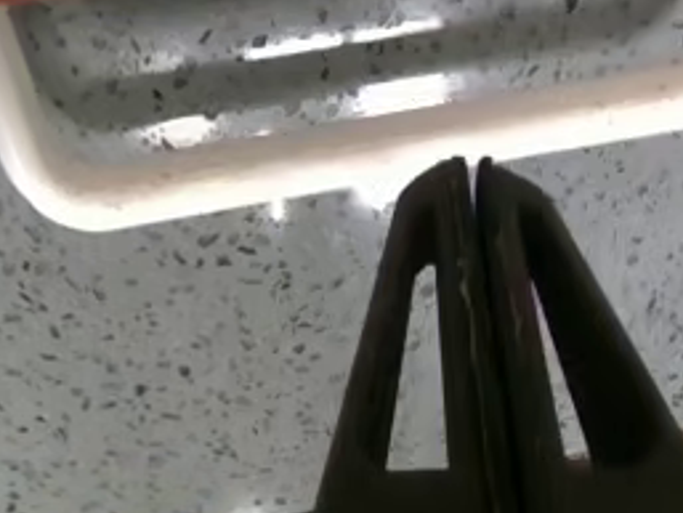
**Give me the range from the camera to pixel column 312, row 75.
(1) 0.491 m
(2) 0.188 m
(3) 0.304 m**
(2)

**What distance is pixel column 570, row 131 from the camera at?
(1) 0.165 m
(2) 0.266 m
(3) 0.102 m**
(1)

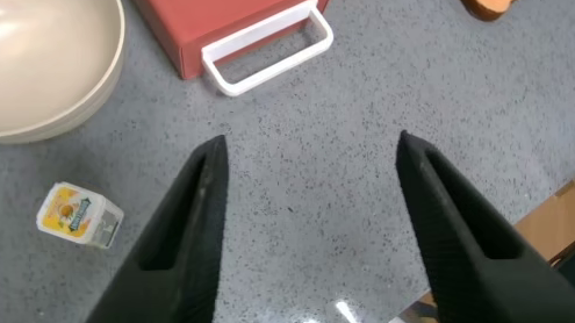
**Give me the range from the camera to pixel column 254, row 28.
(1) 0.402 m
(2) 0.191 m**
(1)

**What distance is pixel column 51, row 213 from the camera at?
(1) 0.168 m
(2) 0.506 m
(3) 0.291 m**
(3)

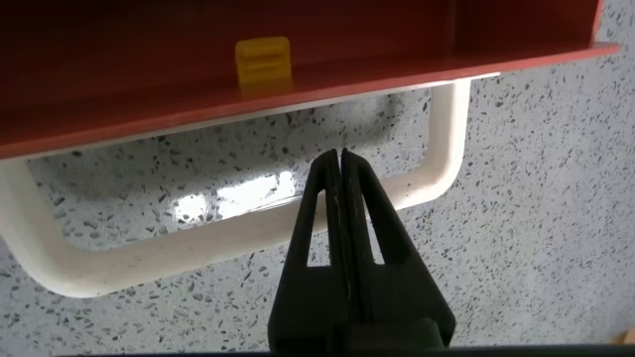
**Give me the range from the camera to pixel column 288, row 292.
(1) 0.042 m
(2) 0.072 m**
(2)

**What distance is pixel column 398, row 310 from the camera at?
(1) 0.106 m
(2) 0.065 m
(3) 0.040 m**
(2)

